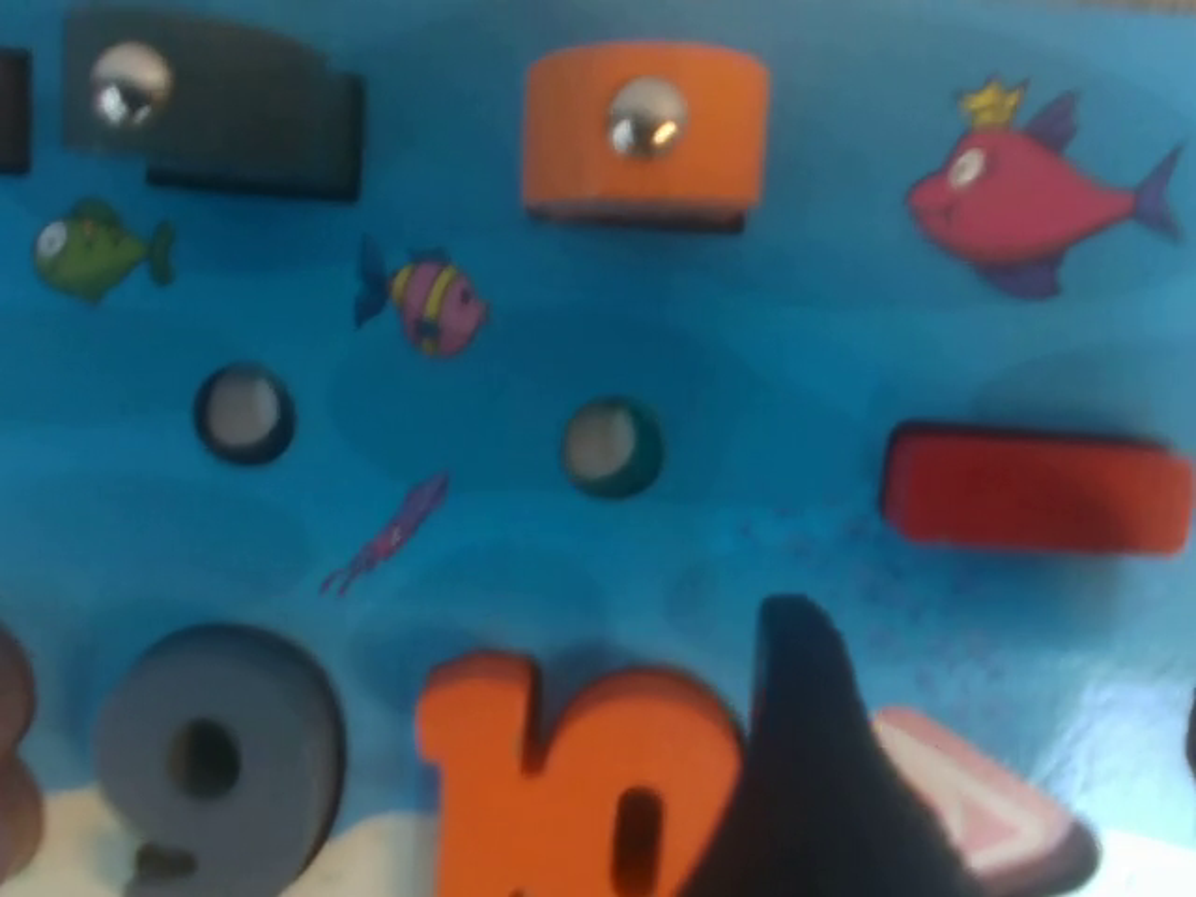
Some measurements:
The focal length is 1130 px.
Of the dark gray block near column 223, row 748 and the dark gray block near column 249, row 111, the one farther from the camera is the dark gray block near column 223, row 748.
